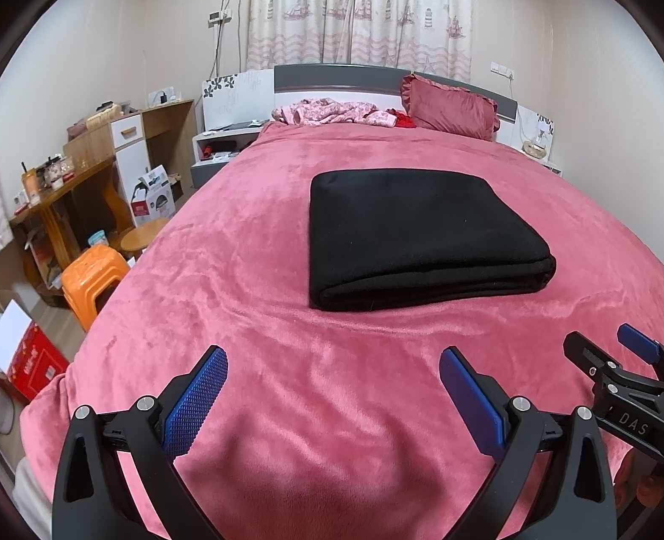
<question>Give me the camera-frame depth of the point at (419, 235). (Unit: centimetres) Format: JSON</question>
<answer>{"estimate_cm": 24.4}</answer>
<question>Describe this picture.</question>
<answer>A folded black cloth lies on a bed with a pink cover in a bedroom, with robot grippers reaching in from the bottom and right edges.</answer>
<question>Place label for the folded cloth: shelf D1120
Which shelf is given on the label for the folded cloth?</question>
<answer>Shelf D1120</answer>
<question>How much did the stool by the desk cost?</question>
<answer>The photo doesn't show what it cost.</answer>
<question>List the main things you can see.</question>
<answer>Bed, folded black cloth, pillow, curtains, desk, stools, boxes, grippers</answer>
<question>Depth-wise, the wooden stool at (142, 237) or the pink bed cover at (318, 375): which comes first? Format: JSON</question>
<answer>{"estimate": "pink bed cover"}</answer>
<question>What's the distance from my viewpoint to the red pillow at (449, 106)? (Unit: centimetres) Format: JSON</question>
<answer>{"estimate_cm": 135.0}</answer>
